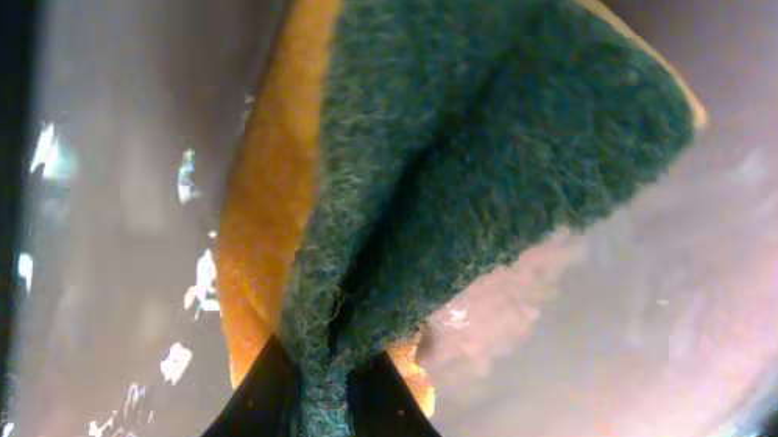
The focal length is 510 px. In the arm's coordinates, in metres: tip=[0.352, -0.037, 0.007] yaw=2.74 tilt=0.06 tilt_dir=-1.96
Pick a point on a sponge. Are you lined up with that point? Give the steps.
Sponge: at (473, 113)
Going straight down, the gripper lands at: (319, 306)
Gap right in the image ≈ 0.026 m
Gap up in the image ≈ 0.044 m
Image right, in the arm's axes = (cos(yaw), sin(yaw)) = (cos(2.74), sin(2.74)) = (-0.920, 0.391)
Image up, in the arm's axes = (-sin(yaw), cos(yaw)) = (-0.391, -0.920)
Move = gap right · image right + gap up · image up = 0.026 · (-0.920, 0.391) + 0.044 · (-0.391, -0.920) = (-0.041, -0.030) m
Goal = tip + move = (0.352, -0.037) + (-0.041, -0.030) = (0.311, -0.067) m
Distance to move = √((-0.041)² + (-0.030)²) = 0.051 m
Lined up (within 0.02 m)? 0.051 ≥ 0.02, so no
